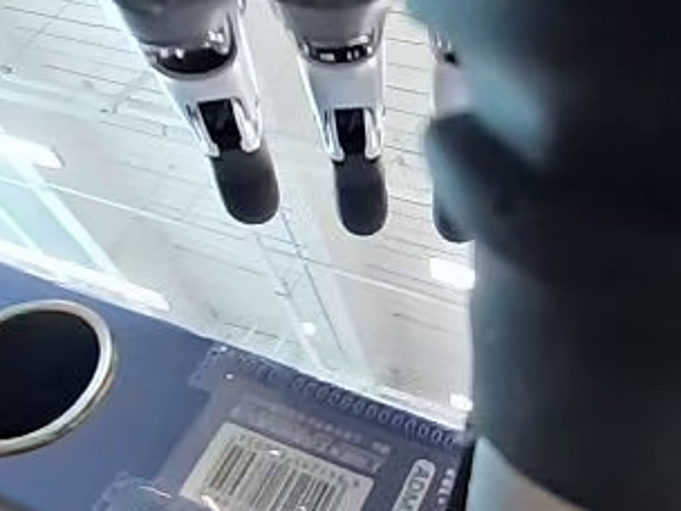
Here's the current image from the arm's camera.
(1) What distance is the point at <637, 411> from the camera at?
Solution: The point at <637, 411> sits about 0.046 meters away.
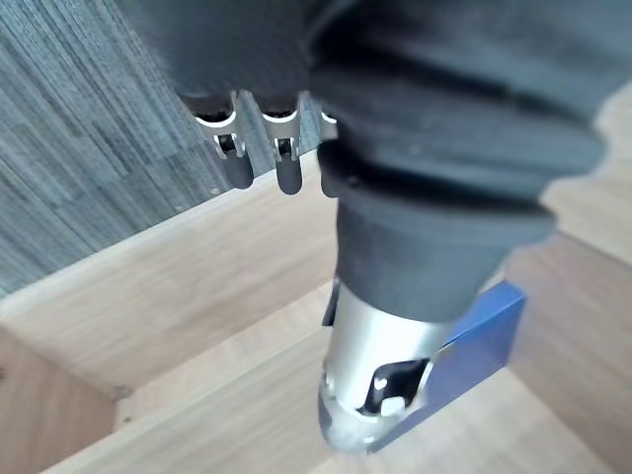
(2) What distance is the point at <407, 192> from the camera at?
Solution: The point at <407, 192> sits about 0.045 meters away.
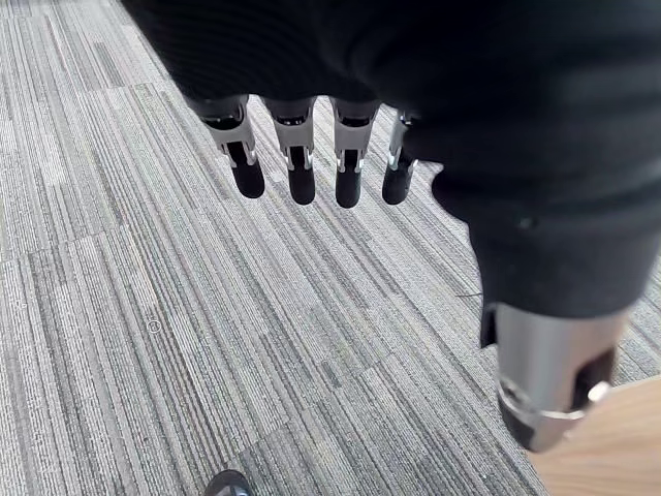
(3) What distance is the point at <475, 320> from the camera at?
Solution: The point at <475, 320> sits about 0.633 meters away.
